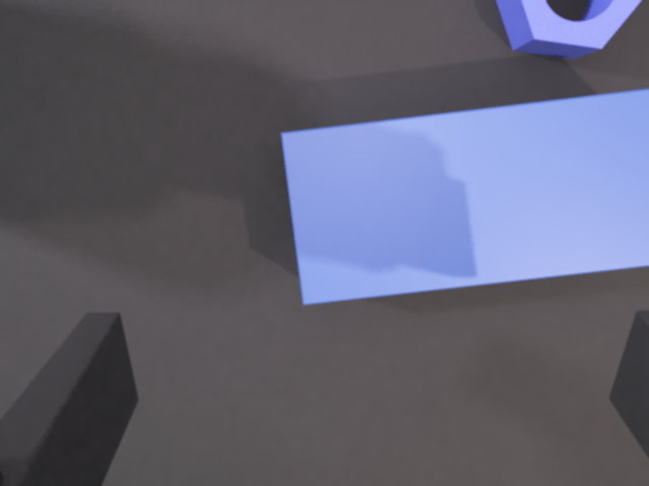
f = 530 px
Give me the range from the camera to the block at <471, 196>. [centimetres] 14.1 cm.
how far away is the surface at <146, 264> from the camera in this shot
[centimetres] 17.2 cm.
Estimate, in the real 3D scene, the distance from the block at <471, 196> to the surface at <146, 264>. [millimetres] 103 mm.
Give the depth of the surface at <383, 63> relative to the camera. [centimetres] 16.1 cm.
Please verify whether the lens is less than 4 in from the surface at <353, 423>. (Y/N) N.
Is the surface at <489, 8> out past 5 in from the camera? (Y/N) Y.
